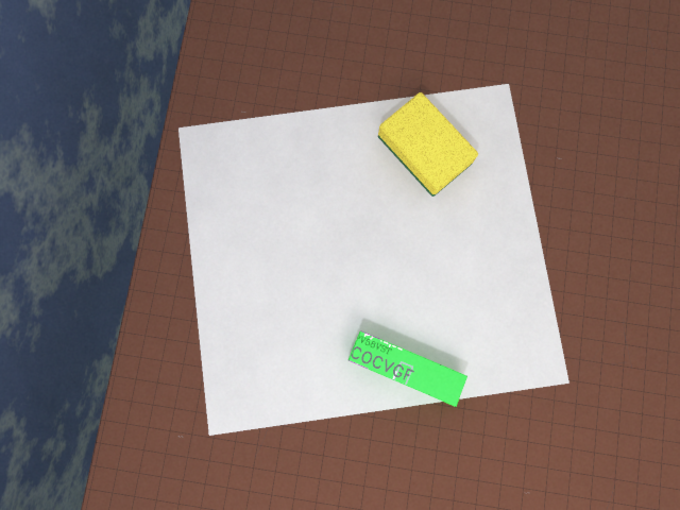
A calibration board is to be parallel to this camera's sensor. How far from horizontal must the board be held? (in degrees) about 10°
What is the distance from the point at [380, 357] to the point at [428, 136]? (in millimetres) about 220 mm
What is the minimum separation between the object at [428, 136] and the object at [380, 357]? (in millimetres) about 155 mm
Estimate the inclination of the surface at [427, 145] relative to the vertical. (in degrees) about 90°
